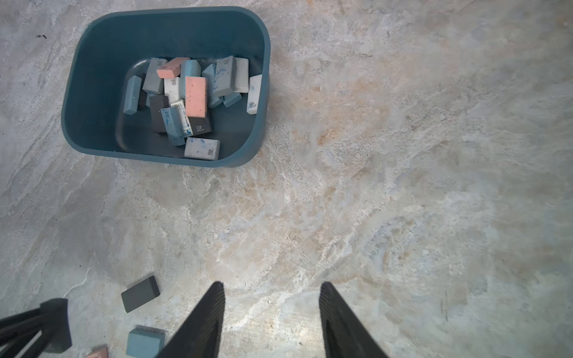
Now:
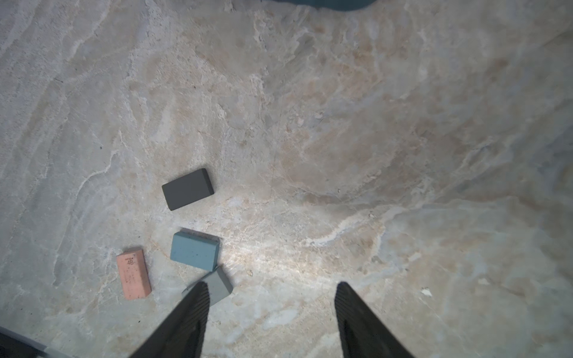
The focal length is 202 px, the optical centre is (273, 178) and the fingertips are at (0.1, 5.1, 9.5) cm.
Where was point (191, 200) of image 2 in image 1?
[143, 302]
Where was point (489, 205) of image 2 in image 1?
[345, 286]
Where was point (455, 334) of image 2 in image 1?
out of view
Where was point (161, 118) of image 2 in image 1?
[123, 240]
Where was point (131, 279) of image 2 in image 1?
out of view
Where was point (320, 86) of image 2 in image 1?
[225, 211]
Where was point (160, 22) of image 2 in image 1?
[124, 176]
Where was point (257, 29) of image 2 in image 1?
[185, 177]
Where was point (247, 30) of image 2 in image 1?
[178, 178]
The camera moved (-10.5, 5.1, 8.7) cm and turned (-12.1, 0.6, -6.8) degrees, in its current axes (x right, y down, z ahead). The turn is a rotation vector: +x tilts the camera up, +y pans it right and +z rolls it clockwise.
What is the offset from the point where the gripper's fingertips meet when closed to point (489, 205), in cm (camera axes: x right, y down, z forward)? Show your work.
Match in image 1: (345, 286)
Lens distortion: small
With the camera's turn undone = (345, 286) rotated by (12.1, -0.6, 6.8) degrees = (327, 243)
Shift in x = 327 - 489 = -162 px
Pixels from centre = 327 - 273 = 54 px
Depth = (focal length * move right - pixels from centre * move ahead) / shift = (202 * (-10.5) - 54 * 8.7) / (-162) = (-2121 - 469.8) / (-162) = -2590.8 / (-162) = 16.0 cm
Right of the camera: about 17.2 cm
Down from the camera: about 2.0 cm
Offset = (right, down, depth) - fingertips = (17.2, 2.0, 16.0) - (0.1, 5.1, 9.5) = (17.1, -3.1, 6.5) cm
Between the fingers? no
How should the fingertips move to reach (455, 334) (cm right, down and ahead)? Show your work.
Match in image 1: out of view, so can't triangulate
Estimated depth: about 16.9 cm
Right of the camera: about 15.3 cm
Down from the camera: about 12.2 cm
Offset = (right, down, depth) - fingertips = (15.3, 12.2, 16.9) - (0.1, 5.1, 9.5) = (15.2, 7.1, 7.4) cm
Between the fingers? no
